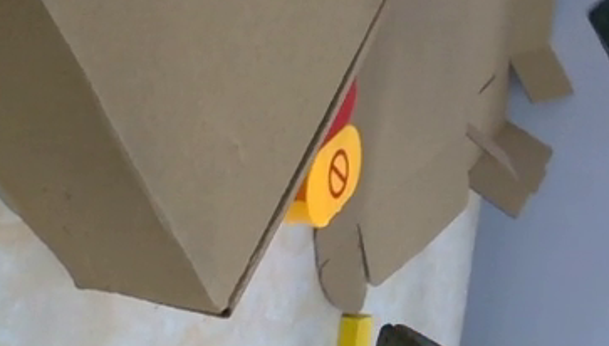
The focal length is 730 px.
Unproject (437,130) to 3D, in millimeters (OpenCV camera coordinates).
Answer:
(94, -30, 574)

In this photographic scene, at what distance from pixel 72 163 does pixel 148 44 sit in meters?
0.037

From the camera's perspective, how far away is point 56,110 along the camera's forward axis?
168 mm

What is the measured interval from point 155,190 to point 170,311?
0.130m

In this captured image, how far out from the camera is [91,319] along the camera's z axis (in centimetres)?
25.4

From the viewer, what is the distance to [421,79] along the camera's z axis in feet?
1.786

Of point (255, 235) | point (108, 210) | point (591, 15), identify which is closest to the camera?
point (108, 210)

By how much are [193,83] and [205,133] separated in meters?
0.015

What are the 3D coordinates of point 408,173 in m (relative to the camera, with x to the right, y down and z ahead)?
(0.071, 0.002, 0.548)

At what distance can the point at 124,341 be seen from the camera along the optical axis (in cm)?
27.3

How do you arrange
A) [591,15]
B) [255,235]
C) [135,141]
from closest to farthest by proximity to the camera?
[135,141] → [255,235] → [591,15]

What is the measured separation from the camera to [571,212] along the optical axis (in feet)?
2.706

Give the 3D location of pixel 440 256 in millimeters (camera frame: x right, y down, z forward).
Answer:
(118, 76, 684)

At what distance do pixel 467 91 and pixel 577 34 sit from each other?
24.2 centimetres

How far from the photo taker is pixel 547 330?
0.825m

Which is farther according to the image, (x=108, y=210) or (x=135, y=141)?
(x=108, y=210)

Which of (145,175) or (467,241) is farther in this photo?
(467,241)

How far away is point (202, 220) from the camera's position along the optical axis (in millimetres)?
204

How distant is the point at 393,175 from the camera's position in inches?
20.94

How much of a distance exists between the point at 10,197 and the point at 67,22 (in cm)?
8.2

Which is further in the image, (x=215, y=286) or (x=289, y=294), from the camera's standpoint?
(x=289, y=294)

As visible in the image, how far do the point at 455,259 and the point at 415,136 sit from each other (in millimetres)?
226

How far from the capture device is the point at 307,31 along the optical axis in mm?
253
